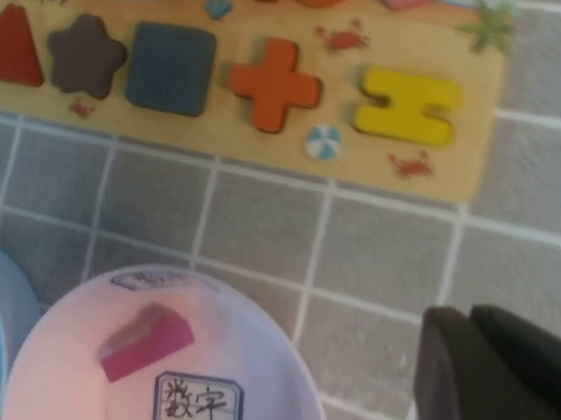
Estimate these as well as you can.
Before I do anything, I need to know how wide the pink block is. (Unit: meters) Answer in JSON.
=> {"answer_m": 0.020}
How long does the pink block measure from end to end? (Unit: meters) Answer in JSON.
=> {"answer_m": 0.041}
Let me know the depth of the pink block. (Unit: meters) Answer in JSON.
=> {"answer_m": 0.259}
Could you estimate how far the board is from the camera? (Unit: meters) Answer in JSON.
=> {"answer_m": 0.255}
